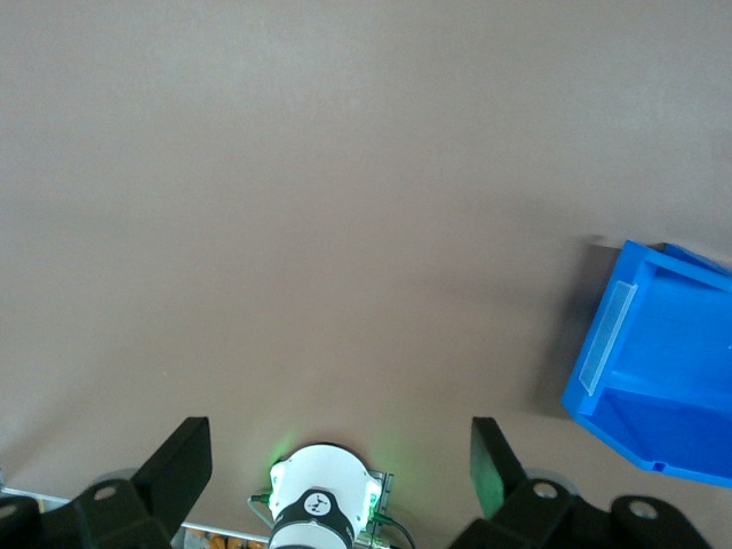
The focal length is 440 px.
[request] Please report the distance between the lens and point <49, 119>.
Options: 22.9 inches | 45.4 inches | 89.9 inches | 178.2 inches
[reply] 22.9 inches
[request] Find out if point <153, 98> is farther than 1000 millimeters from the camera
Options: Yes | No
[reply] No
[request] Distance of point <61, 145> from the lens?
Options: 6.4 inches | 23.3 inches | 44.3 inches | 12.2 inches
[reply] 23.3 inches
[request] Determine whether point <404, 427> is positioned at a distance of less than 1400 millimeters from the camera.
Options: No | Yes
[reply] Yes
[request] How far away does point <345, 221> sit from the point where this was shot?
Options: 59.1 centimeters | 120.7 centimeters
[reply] 59.1 centimeters
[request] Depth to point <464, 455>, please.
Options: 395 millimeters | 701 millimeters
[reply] 701 millimeters
